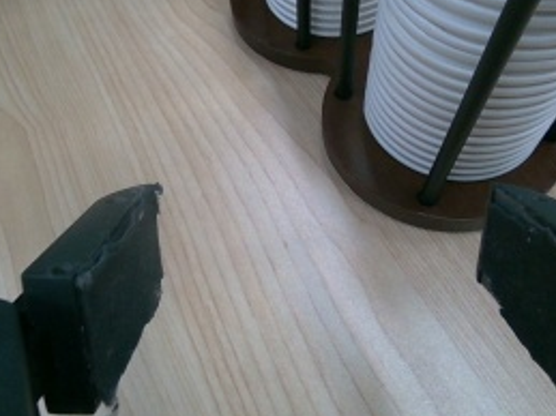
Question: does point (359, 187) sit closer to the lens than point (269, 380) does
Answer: No

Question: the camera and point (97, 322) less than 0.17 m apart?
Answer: Yes

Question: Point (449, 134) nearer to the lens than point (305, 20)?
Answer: Yes

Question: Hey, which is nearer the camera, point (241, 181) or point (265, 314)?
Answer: Point (265, 314) is closer to the camera.

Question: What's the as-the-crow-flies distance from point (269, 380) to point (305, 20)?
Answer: Just about 0.158 m.

